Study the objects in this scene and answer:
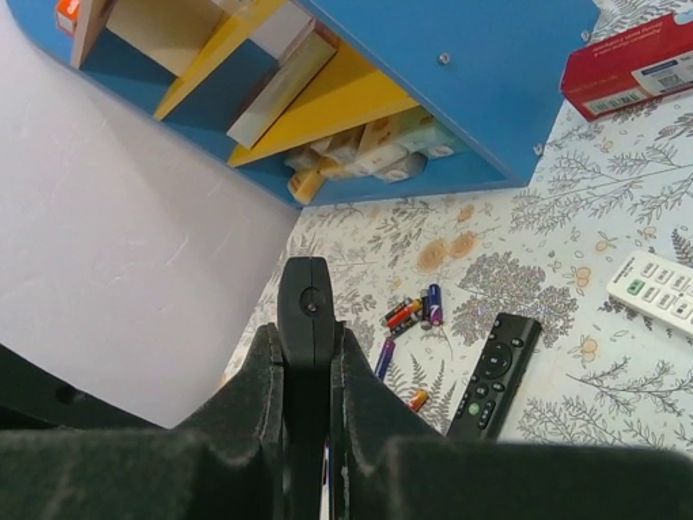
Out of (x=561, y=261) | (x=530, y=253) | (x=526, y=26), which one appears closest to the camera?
(x=561, y=261)

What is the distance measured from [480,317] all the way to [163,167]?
0.56m

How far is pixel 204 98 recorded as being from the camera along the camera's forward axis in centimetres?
83.1

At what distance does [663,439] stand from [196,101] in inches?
29.44

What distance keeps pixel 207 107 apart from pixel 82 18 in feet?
0.90

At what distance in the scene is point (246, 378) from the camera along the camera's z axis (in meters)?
0.10

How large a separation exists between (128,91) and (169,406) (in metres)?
0.49

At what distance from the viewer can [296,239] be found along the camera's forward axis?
85.5cm

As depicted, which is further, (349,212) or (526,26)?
(349,212)

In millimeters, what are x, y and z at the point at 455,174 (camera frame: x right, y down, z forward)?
(116, -91, 577)

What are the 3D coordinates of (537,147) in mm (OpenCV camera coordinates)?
(174, -103, 500)

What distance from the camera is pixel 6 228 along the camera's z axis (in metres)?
0.71

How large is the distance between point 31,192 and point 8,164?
1.79 inches

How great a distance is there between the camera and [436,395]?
0.46 metres

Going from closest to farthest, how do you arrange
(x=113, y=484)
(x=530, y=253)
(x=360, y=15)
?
(x=113, y=484) < (x=360, y=15) < (x=530, y=253)

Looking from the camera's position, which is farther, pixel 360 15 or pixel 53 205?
pixel 53 205

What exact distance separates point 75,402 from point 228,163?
703 mm

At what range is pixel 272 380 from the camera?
103mm

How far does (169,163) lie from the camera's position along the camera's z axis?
81.8 cm

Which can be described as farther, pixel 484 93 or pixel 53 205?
pixel 53 205

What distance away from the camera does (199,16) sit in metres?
0.65

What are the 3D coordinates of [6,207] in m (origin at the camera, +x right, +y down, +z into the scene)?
(-0.468, -0.073, 0.706)

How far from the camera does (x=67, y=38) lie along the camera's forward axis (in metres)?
0.72
